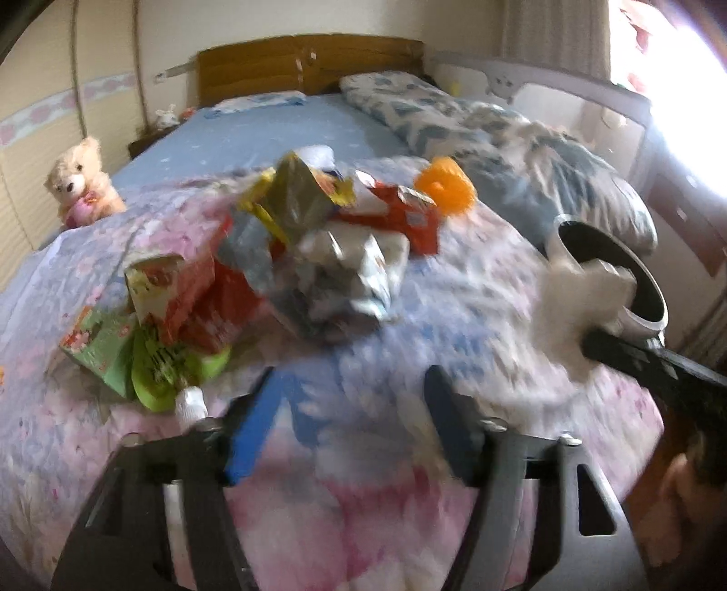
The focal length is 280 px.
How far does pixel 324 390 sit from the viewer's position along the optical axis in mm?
155

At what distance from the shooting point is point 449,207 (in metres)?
0.270

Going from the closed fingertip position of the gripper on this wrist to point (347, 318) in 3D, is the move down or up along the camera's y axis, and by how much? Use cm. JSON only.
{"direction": "up", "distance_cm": 2.4}

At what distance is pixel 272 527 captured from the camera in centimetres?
9.8

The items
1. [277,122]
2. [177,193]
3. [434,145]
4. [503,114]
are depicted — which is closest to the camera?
[177,193]

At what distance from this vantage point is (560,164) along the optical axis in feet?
1.311

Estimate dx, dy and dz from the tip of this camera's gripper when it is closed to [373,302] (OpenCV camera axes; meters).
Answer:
(0.013, -0.033, 0.021)

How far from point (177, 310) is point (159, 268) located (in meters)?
0.071

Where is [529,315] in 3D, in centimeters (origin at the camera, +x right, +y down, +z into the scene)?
(14.3, 1.3, 19.1)

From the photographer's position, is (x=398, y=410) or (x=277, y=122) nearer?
(x=398, y=410)

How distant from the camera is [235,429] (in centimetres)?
7.1

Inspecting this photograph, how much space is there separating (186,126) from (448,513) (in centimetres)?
191.0

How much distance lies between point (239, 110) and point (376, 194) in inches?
69.05

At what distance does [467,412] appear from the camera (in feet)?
0.251

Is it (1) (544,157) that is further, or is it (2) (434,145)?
(2) (434,145)

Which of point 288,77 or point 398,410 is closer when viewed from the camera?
point 398,410

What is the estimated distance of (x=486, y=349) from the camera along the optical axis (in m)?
0.172

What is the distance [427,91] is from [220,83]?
153.4 cm

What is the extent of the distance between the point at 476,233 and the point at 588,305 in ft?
0.585

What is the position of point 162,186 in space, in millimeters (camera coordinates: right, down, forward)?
(-458, -275, 536)

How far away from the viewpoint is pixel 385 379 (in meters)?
0.159

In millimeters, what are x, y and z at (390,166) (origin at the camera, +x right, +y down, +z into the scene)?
(62, -202, 394)

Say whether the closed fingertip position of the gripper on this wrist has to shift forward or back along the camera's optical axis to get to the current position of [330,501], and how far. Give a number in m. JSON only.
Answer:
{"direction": "back", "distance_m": 0.021}

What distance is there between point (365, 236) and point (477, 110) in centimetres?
109.6

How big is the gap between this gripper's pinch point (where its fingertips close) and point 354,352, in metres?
0.042

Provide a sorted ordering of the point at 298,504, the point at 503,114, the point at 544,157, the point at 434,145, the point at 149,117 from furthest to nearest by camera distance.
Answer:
1. the point at 149,117
2. the point at 503,114
3. the point at 434,145
4. the point at 544,157
5. the point at 298,504

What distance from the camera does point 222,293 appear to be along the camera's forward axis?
11.9 cm
